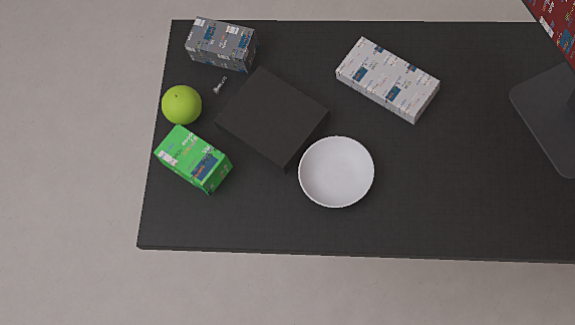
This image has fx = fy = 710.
Which is further into the scene, the box @ (387,79) or the point at (318,301)? -> The point at (318,301).
Please tell me the depth of the bowl @ (336,172) as seen from the camera. A rough figure will do. -> 137 centimetres.
Based on this photo, what's the distance between the bowl @ (336,172) and the box @ (387,79)? A rough figure will do. -> 21 centimetres.
Depth reading at the point at (540,74)? A rough figure will do. -> 138 centimetres.
In three-dimensional space, how far apart are the point at (400,28) and the point at (401,50)? A rough figure will do. -> 5 centimetres.
How far is the point at (253,104) from where the picture was taken? A rough figure will do. -> 141 centimetres.
